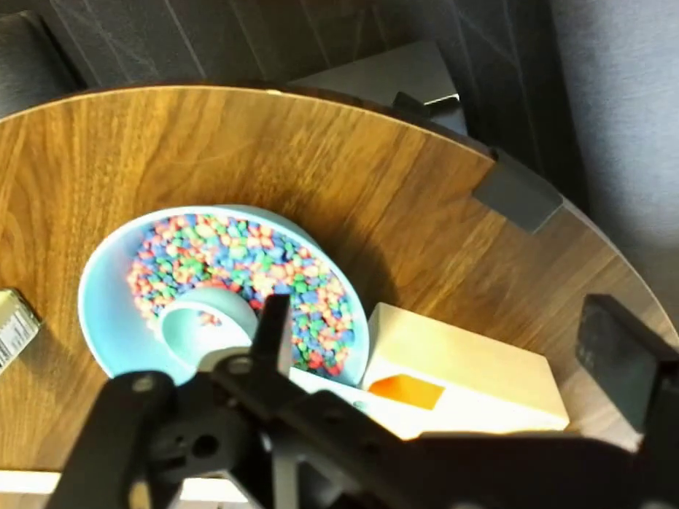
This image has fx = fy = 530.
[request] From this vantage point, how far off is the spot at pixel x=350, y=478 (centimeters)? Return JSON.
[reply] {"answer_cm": 8}
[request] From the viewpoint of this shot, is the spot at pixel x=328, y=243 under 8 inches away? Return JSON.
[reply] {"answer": false}
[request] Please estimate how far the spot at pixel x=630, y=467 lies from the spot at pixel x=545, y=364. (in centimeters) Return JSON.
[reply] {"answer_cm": 32}
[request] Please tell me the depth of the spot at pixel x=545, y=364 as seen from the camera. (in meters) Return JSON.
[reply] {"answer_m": 0.38}
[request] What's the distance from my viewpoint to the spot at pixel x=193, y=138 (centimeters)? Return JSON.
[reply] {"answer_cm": 33}
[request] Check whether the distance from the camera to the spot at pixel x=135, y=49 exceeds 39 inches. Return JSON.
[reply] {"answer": true}
